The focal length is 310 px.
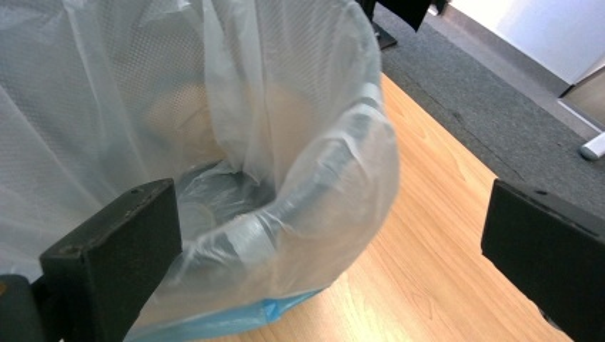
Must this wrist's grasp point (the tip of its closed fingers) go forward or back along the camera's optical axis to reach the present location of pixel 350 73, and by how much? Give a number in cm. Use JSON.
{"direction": "forward", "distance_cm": 5.6}

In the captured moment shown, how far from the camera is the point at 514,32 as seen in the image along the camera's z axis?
4.868 ft

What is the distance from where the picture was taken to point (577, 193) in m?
1.159

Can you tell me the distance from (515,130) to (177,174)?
4.684 feet

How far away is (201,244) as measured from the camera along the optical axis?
92 millimetres

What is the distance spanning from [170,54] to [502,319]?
43.4 cm

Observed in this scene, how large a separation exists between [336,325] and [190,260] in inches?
11.24

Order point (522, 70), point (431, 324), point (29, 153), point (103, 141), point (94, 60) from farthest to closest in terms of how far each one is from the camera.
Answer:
point (522, 70)
point (431, 324)
point (103, 141)
point (94, 60)
point (29, 153)

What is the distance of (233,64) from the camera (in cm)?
28.1

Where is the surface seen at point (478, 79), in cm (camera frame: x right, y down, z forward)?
(84.8, -43.9, 147.8)

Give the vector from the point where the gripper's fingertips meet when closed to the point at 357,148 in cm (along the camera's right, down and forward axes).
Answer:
(1.3, -1.5, 1.3)

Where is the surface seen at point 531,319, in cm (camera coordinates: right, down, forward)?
(25.3, 16.5, 34.0)

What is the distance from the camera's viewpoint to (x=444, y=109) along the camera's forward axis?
1365 millimetres

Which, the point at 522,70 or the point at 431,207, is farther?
the point at 522,70

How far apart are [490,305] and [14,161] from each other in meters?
0.447

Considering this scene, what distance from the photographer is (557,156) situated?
124.9 cm

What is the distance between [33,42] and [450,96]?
59.14 inches

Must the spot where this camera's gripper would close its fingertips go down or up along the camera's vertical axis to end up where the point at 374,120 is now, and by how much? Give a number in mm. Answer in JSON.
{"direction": "up", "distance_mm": 28}

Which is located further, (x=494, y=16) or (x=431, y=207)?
(x=494, y=16)

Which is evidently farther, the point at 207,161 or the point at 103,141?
the point at 207,161

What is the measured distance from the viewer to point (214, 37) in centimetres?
25.7

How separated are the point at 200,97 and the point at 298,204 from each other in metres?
0.245

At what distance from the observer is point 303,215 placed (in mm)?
112

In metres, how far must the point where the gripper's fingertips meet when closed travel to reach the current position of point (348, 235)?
0.034

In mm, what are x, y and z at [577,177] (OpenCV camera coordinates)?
(1070, 27, 1196)

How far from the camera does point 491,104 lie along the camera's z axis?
1.393 metres

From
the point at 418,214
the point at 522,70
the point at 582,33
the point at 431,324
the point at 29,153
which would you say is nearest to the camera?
the point at 29,153
